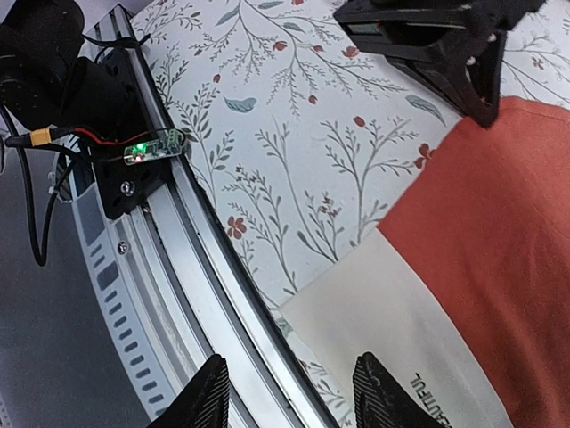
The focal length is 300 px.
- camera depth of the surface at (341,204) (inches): 7
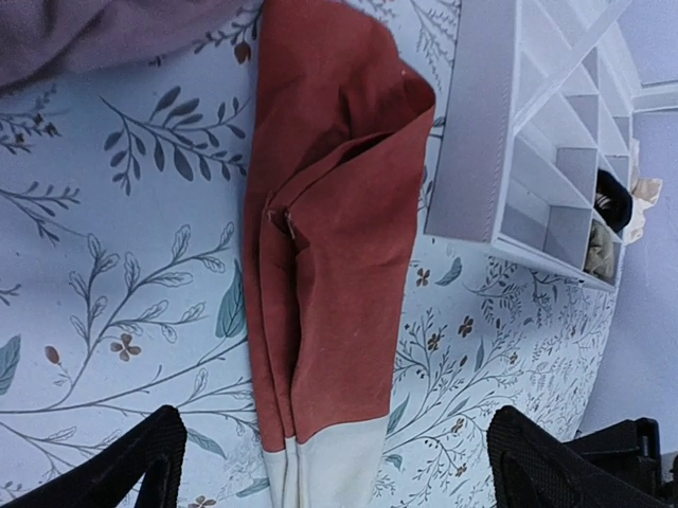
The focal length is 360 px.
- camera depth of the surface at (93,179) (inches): 5
